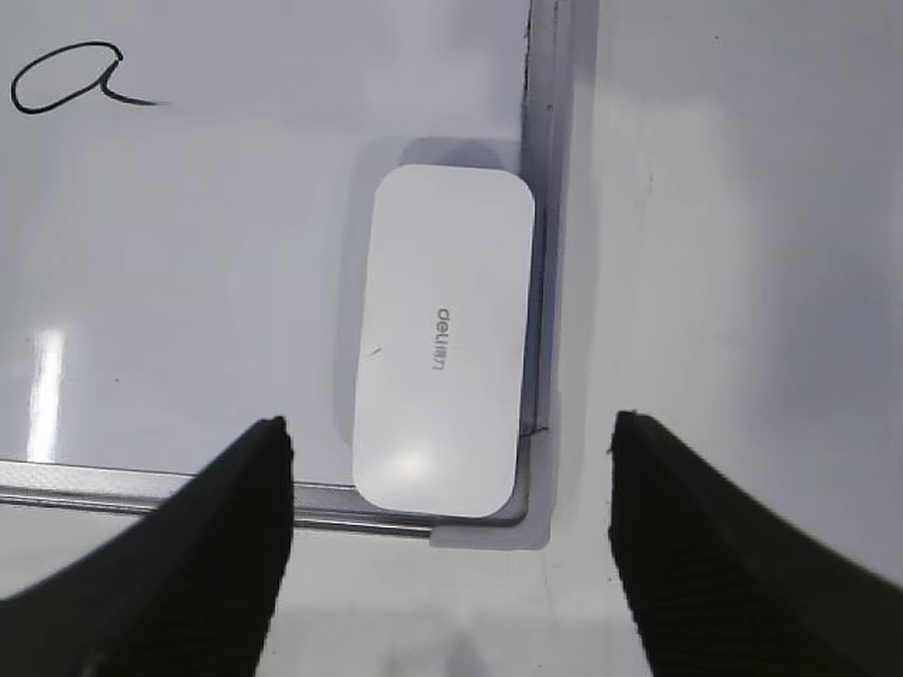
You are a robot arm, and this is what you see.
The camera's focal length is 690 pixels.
lateral correction for the blackboard at [213, 282]:
left
the blackboard at [213, 282] forward offset from fingertips along the gripper's axis:
18.1 cm
fingertip approach distance the white eraser at [440, 340]:
13.2 cm
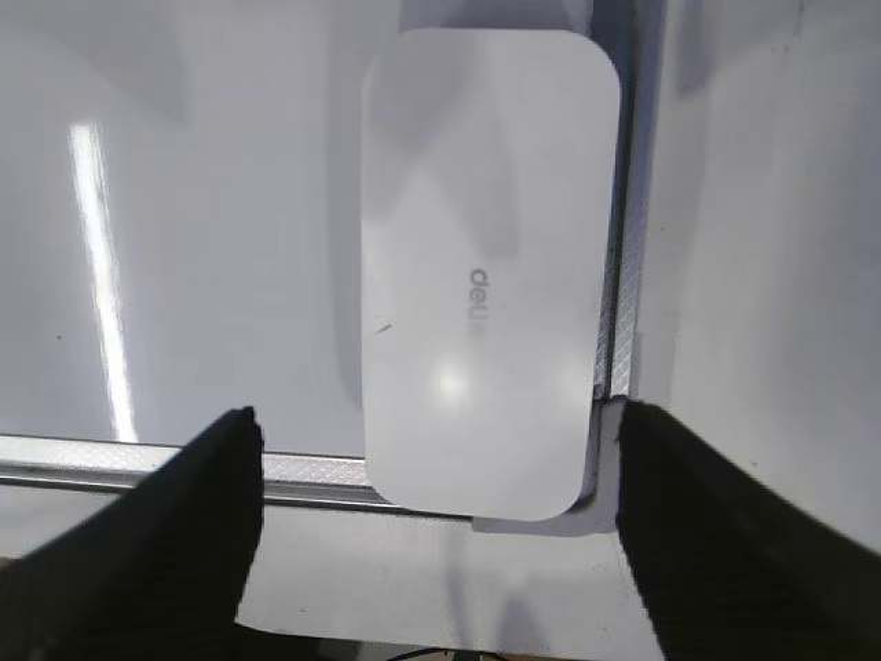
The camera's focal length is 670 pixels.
lateral correction for the eraser:
right
the eraser forward offset from fingertips along the gripper's axis:
5.9 cm
